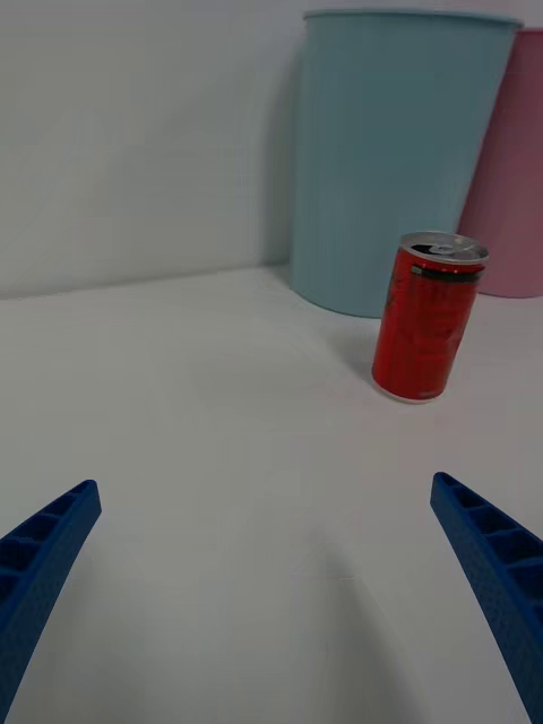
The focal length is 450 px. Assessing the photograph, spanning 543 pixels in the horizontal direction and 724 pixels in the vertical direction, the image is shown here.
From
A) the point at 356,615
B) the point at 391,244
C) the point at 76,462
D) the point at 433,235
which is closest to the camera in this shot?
the point at 356,615

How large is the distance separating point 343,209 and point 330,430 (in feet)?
0.624

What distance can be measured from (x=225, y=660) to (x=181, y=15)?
429 millimetres

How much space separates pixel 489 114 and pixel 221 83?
222mm

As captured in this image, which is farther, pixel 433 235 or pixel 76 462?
pixel 433 235

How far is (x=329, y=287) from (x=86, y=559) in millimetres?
294

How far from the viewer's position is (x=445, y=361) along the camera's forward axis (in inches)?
11.14

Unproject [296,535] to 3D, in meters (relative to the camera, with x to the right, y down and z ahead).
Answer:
(0.012, 0.079, 0.204)

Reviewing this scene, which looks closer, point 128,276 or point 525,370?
point 525,370

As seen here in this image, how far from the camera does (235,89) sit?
39.0cm

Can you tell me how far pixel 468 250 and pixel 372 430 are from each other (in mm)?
121

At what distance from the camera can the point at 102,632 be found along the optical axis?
0.539 ft

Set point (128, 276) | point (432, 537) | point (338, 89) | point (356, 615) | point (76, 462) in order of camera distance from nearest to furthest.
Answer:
point (356, 615) < point (432, 537) < point (76, 462) < point (338, 89) < point (128, 276)

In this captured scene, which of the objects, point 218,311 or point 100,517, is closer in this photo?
point 100,517

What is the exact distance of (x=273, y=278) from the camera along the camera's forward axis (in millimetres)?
478

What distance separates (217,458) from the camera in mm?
248

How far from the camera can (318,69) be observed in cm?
33.1

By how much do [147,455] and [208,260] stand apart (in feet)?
0.896

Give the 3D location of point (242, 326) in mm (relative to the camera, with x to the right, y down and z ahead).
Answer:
(-24, -33, 387)

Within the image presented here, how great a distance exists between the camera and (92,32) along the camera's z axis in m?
0.331

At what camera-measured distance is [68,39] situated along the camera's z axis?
0.328m

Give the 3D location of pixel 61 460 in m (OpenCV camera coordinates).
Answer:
(-0.114, 0.053, 0.243)

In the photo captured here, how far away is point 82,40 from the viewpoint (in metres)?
0.331
